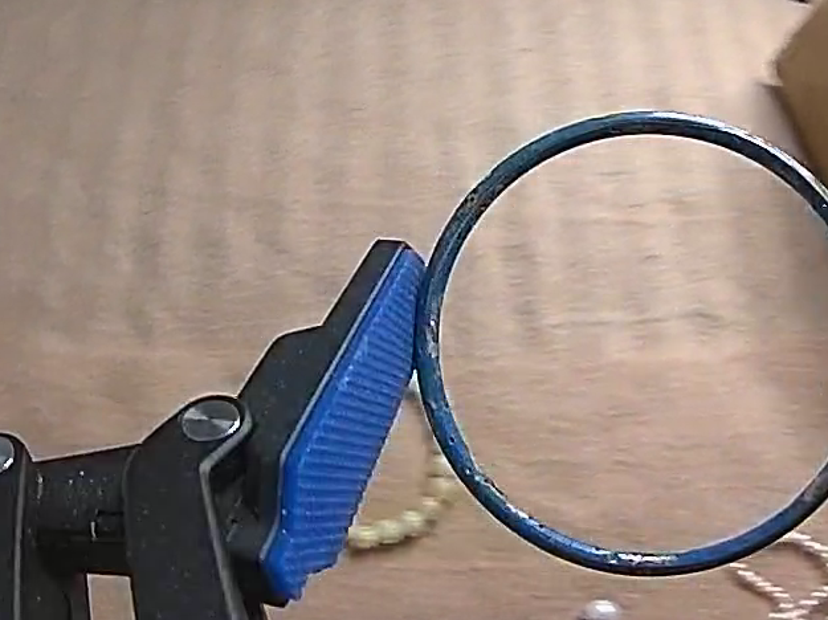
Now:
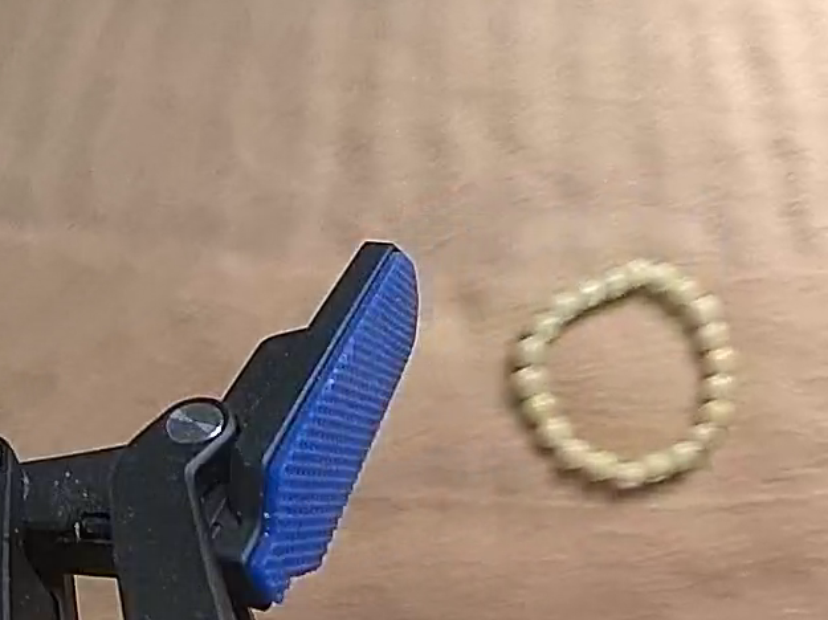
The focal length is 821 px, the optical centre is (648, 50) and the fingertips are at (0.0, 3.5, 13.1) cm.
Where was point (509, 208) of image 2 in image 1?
[270, 303]
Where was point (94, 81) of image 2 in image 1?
out of view
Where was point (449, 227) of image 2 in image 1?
[219, 318]
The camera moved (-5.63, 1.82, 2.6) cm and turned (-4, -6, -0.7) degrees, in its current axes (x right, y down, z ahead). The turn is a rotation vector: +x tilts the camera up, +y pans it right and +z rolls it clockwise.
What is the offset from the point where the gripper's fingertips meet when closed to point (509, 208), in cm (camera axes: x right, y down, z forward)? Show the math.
Same point in image 1: (270, 303)
Lens distortion: too large to triangulate
Estimated depth: about 21.7 cm
Right of the camera: about -3.8 cm
Down from the camera: about 4.3 cm
From the fingertips = (right, down, depth) - fingertips = (-3.8, 4.3, 21.7) - (0.0, 3.5, 13.1) = (-3.8, 0.8, 8.6) cm
Between the fingers? no
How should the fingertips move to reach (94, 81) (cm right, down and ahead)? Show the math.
Same point in image 1: out of view, so can't triangulate
Estimated depth: about 20.5 cm
Right of the camera: about -16.6 cm
Down from the camera: about 0.9 cm
From the fingertips = (right, down, depth) - fingertips = (-16.6, 0.9, 20.5) - (0.0, 3.5, 13.1) = (-16.6, -2.6, 7.4) cm
Between the fingers? no
